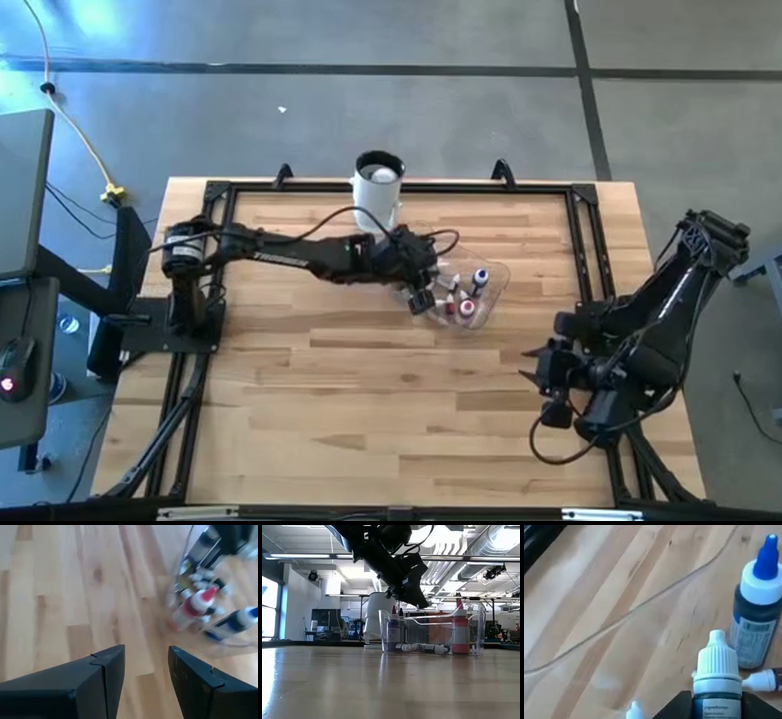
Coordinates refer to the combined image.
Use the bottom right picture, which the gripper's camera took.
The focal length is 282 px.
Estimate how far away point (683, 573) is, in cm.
31.0
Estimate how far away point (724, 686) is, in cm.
9.6
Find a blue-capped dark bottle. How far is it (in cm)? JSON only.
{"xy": [759, 608], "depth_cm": 17.7}
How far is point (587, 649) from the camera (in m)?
0.267
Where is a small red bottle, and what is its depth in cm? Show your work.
Location: (776, 678)
Opposite edges: (772, 668), (774, 691)
Span in pixels = sqrt((774 - 772)**2 + (691 - 668)**2) = 23 px
Real span ~ 1.9 cm
Distance = focal length * real span / span in pixels = 282 * 1.9 / 23 = 23.3 cm
